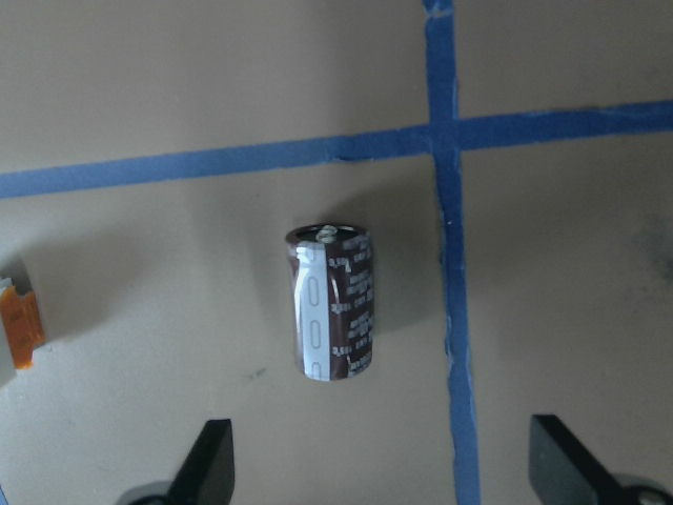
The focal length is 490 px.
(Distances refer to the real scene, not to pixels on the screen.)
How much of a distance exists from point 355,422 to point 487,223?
0.102m

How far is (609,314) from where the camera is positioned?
0.605ft

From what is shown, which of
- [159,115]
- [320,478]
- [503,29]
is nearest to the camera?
[503,29]

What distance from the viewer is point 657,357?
0.615ft

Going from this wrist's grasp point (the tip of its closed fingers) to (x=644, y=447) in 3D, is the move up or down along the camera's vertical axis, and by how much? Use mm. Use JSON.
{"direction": "down", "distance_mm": 23}

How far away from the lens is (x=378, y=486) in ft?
0.723

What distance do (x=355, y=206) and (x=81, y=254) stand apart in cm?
11.6

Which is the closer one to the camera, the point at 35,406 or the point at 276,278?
the point at 276,278

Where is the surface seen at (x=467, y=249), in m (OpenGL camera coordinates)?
(0.047, 0.001, -0.183)

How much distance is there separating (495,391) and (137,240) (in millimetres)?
158

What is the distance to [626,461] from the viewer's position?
0.665 feet

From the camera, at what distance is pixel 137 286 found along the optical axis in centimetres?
20.3

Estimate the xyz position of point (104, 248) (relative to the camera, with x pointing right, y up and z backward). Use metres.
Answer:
(-0.097, 0.001, -0.199)

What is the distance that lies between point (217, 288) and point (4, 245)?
0.092 m

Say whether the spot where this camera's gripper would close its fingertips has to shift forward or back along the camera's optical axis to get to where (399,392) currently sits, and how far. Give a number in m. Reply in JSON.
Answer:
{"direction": "forward", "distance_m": 0.044}

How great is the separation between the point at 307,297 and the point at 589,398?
12.4 cm

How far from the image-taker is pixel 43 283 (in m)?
0.207

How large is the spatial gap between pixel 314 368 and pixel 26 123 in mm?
144

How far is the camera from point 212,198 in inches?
7.38

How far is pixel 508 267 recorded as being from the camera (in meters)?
0.183

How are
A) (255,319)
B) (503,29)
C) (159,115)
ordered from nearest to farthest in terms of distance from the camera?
(503,29) < (159,115) < (255,319)

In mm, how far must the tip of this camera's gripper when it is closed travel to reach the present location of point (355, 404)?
49

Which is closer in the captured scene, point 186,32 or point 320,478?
point 186,32

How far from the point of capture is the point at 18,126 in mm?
187

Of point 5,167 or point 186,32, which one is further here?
point 5,167

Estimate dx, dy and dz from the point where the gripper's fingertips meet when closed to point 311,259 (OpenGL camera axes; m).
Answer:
(-0.022, 0.056, 0.000)

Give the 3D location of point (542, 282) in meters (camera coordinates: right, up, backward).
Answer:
(0.076, -0.012, -0.183)
